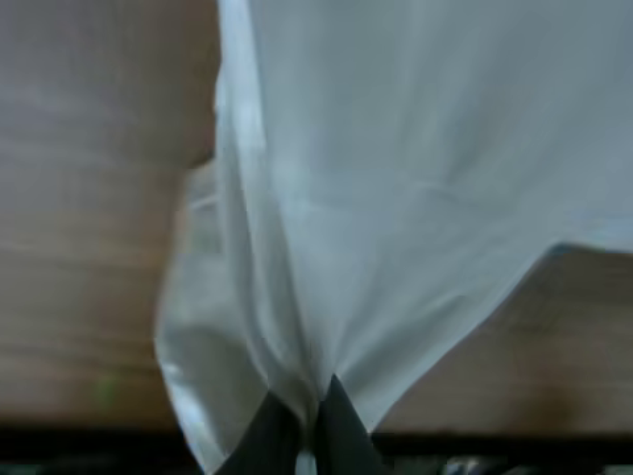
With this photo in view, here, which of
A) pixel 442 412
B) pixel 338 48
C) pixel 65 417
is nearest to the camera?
pixel 338 48

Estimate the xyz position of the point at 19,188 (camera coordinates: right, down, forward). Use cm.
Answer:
(-11.9, -2.0, 16.9)

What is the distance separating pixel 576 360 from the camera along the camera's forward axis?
33.0 cm

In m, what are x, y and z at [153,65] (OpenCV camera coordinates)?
(-0.054, -0.057, 0.141)

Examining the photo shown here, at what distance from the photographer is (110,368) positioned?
0.888 ft

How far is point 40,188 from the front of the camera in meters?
0.170

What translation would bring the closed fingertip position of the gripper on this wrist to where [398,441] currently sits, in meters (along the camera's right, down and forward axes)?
(0.082, 0.165, 0.321)

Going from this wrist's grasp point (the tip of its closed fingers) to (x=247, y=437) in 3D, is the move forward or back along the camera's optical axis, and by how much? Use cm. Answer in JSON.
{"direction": "back", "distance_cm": 3.1}

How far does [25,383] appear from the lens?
273 mm

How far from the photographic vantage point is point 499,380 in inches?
13.38

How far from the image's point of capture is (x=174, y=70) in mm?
143

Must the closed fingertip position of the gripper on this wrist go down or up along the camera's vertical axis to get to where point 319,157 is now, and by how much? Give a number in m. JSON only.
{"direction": "up", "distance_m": 0.066}

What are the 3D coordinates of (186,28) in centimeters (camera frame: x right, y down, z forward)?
(-4.1, -6.6, 13.4)

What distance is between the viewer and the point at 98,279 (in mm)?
211

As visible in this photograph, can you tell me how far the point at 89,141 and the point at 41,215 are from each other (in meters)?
0.047

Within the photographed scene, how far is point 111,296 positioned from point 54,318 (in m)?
0.039

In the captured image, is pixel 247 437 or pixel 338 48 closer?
pixel 247 437

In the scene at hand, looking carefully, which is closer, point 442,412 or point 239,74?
point 239,74

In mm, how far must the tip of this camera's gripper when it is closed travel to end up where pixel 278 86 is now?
103

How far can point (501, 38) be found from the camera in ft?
0.479

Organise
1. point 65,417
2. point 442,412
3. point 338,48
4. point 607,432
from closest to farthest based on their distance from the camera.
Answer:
point 338,48 < point 65,417 < point 442,412 < point 607,432

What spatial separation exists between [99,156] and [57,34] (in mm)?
45

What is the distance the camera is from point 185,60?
0.141 metres

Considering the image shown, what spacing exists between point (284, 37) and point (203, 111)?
0.040m

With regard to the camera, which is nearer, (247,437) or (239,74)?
(247,437)

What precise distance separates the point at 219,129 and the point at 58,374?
0.212 meters

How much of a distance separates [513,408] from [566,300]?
0.165 meters
